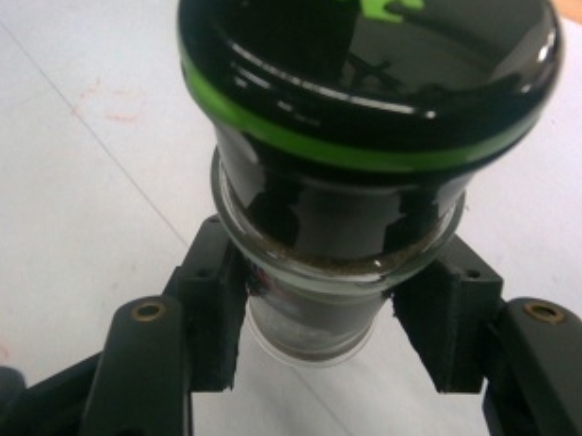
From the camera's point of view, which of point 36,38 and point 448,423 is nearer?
point 448,423

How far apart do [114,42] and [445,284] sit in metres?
0.294

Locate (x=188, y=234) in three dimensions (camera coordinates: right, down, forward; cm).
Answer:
(-5.0, 0.8, 19.8)

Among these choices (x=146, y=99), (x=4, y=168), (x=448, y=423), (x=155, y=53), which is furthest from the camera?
(x=155, y=53)

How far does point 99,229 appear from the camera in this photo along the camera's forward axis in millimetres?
201

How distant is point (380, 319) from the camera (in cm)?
17.4

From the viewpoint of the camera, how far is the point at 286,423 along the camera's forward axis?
0.501 feet

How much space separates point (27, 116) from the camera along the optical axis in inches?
9.67

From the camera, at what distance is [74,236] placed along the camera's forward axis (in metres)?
0.199

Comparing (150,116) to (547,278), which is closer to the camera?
(547,278)

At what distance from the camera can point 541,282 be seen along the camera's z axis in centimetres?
18.2

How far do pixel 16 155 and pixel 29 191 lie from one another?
3.1cm

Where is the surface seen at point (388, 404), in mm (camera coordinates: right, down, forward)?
(37, 71, 156)

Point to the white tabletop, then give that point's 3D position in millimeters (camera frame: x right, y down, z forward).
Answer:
[25,182], at (-143, -19, 218)

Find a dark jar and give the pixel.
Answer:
(327, 238)

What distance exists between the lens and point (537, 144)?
0.739ft

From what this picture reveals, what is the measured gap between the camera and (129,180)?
217mm

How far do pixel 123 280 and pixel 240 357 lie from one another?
0.066m

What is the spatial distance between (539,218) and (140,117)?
0.223 m
